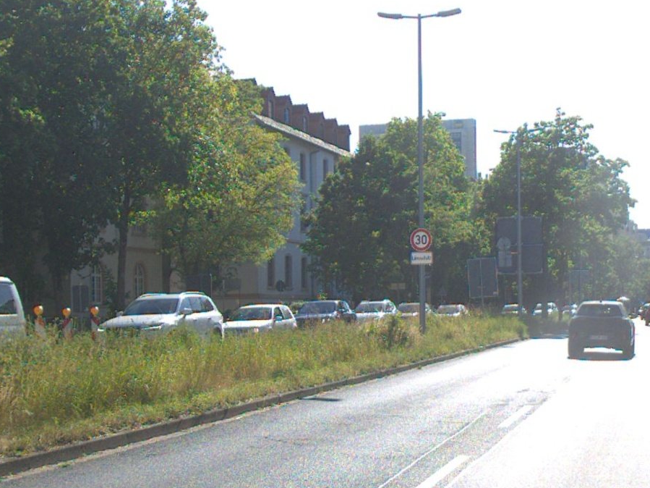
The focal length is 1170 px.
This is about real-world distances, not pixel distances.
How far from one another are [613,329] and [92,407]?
21.5 metres

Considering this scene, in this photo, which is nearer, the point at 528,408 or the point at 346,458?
the point at 346,458

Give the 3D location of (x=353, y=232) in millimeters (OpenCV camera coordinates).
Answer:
(1760, -686, 71273)

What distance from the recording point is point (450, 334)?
34053 millimetres

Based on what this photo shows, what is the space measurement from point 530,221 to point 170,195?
17.9m

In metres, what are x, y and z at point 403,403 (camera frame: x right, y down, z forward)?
(1.14, 2.24, 17.11)

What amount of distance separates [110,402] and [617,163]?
5530cm

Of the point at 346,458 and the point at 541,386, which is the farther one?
the point at 541,386

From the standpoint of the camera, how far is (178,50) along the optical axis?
5377cm

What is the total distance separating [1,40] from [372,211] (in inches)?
1410

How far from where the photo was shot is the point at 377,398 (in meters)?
18.3

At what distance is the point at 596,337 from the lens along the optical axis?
31443 millimetres

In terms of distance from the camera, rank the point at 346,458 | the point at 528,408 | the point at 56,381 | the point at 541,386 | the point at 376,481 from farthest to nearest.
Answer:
1. the point at 541,386
2. the point at 528,408
3. the point at 56,381
4. the point at 346,458
5. the point at 376,481

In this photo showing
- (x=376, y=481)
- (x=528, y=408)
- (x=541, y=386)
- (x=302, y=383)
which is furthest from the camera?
(x=541, y=386)

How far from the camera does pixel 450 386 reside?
20.6 m

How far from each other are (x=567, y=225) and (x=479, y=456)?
56.6 m

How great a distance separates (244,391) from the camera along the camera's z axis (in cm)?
1662

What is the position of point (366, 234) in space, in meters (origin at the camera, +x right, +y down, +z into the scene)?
(2.60, -0.60, 74.08)

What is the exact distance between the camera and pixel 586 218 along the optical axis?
248 feet

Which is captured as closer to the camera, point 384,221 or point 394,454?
point 394,454

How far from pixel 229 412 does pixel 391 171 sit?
6281cm

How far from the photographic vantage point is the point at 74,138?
43056 mm

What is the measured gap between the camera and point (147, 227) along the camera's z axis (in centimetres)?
6687
